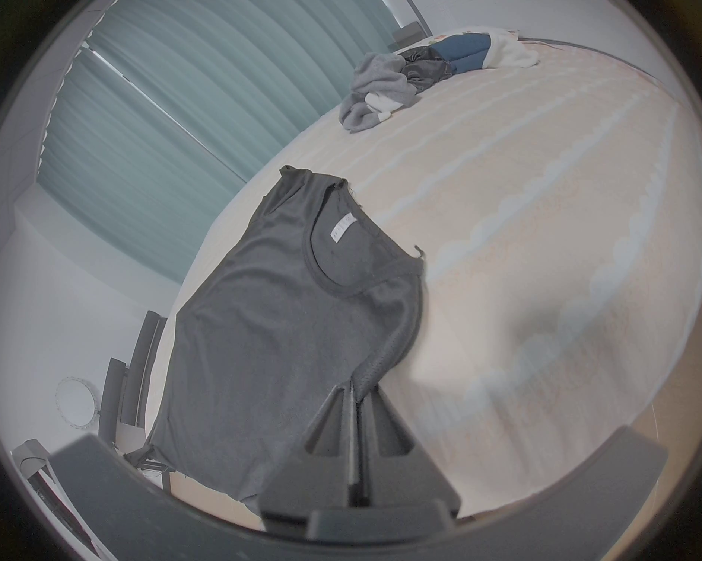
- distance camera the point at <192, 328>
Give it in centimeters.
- 32.0 centimeters.
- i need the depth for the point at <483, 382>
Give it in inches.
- 3.0 inches.
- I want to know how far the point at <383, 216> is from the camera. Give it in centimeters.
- 17.4 centimeters.
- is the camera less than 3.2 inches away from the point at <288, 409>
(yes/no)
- No.
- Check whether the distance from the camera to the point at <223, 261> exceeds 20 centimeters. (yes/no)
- Yes.
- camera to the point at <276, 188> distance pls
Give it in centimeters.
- 35.4 centimeters.
